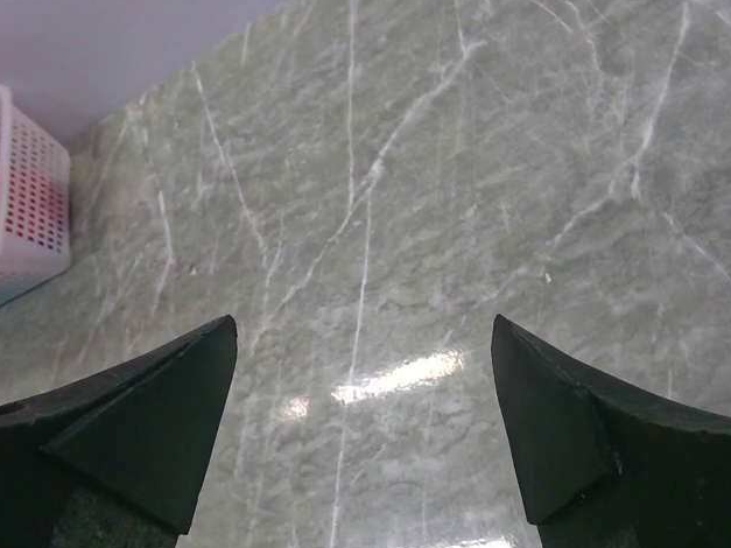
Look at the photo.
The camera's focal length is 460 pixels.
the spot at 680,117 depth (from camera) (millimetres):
325
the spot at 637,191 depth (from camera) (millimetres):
327
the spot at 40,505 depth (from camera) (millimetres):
66
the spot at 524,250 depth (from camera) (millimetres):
354
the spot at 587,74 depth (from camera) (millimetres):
363
